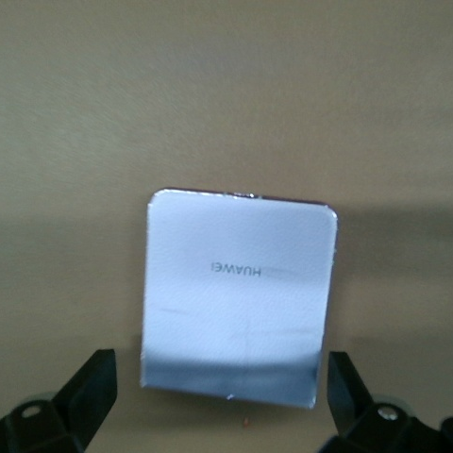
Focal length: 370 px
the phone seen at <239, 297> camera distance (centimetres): 15
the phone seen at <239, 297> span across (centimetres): 7
